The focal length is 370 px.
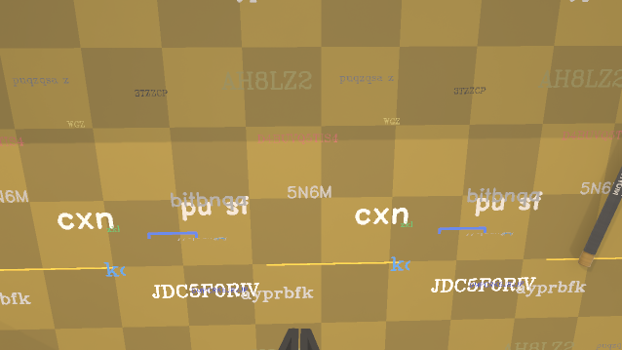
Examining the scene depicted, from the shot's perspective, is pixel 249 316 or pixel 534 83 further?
pixel 249 316

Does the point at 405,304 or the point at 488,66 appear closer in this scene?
the point at 488,66

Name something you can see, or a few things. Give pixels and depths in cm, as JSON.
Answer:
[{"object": "pencil", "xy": [602, 221], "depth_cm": 24.7}]

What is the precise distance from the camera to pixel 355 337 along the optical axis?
271mm

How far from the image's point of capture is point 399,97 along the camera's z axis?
23.0 cm

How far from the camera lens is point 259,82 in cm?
22.5

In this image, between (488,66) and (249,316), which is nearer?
(488,66)

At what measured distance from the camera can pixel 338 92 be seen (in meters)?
0.228

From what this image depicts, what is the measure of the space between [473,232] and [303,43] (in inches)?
6.56

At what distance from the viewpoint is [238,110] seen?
229 mm

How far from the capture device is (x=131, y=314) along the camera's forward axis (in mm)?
261

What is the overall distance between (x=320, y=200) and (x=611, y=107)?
19.3 cm

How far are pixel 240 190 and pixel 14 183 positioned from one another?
0.142 metres

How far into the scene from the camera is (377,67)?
0.225 meters

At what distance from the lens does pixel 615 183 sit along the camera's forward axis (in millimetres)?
243

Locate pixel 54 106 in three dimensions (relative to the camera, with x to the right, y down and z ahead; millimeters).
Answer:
(-155, -41, 225)

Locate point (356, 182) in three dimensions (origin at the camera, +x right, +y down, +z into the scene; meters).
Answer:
(0.029, 0.005, 0.242)

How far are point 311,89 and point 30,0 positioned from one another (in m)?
0.166
